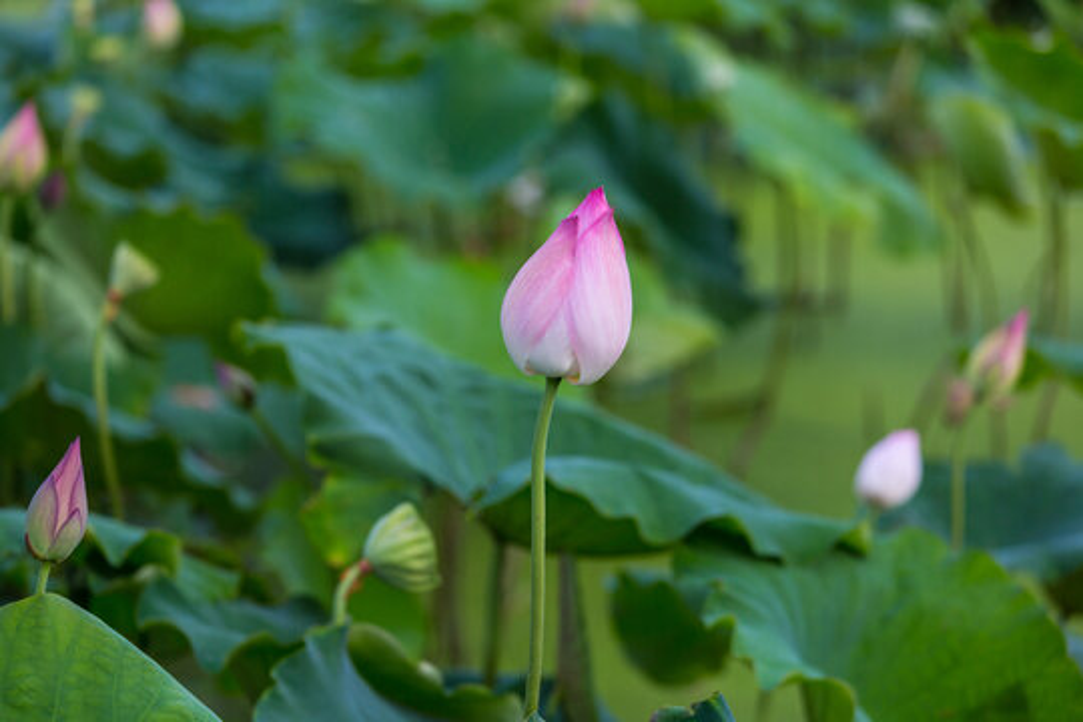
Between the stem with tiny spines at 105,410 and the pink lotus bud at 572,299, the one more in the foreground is the pink lotus bud.
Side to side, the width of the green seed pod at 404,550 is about 6cm.
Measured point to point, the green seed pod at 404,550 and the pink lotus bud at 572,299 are 32cm apart.
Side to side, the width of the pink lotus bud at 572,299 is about 7cm.
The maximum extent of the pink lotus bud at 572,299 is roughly 10cm.
